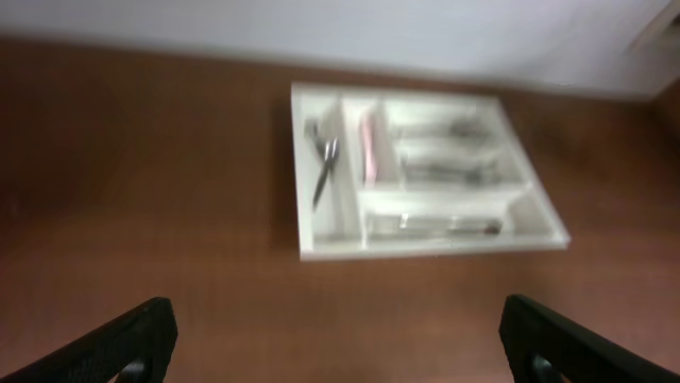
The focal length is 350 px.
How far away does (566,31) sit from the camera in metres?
0.768

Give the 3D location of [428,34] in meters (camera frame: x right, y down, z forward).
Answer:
(0.192, -0.346, 0.752)

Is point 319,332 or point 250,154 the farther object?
point 250,154

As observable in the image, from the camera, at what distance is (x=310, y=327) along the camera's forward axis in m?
0.463

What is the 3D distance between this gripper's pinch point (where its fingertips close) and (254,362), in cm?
39.2

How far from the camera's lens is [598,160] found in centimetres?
76.4

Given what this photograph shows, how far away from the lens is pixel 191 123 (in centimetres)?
61.7

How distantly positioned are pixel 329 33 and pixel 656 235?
2.521 ft

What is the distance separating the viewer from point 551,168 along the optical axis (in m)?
0.721

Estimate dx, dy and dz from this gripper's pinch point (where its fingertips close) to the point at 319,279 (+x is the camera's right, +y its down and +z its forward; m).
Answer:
(-0.031, 0.092, 0.407)

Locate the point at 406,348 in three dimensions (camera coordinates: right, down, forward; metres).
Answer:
(0.089, 0.213, 0.470)

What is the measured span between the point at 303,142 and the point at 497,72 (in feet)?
1.864

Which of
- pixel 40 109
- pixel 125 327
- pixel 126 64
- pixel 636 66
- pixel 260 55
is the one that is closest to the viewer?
pixel 125 327

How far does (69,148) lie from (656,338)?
984 mm

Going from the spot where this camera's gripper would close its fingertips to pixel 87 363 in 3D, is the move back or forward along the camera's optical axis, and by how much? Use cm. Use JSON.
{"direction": "back", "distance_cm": 3.2}

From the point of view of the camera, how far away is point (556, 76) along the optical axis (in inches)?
34.36

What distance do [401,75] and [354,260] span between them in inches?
19.21

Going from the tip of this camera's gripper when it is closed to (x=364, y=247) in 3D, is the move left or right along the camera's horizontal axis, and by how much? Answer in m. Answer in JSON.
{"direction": "right", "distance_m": 0.035}

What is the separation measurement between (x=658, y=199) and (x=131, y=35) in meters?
1.152

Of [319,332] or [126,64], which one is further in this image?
[126,64]

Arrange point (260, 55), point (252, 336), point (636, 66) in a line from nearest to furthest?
point (252, 336)
point (260, 55)
point (636, 66)

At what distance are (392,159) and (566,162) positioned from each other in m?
0.422

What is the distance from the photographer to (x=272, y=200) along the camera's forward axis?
560 mm

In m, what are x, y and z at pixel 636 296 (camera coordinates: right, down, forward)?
(0.504, 0.176, 0.581)

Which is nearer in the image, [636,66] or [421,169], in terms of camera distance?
[421,169]

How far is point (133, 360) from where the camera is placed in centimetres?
7.8

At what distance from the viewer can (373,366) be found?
45.0 cm
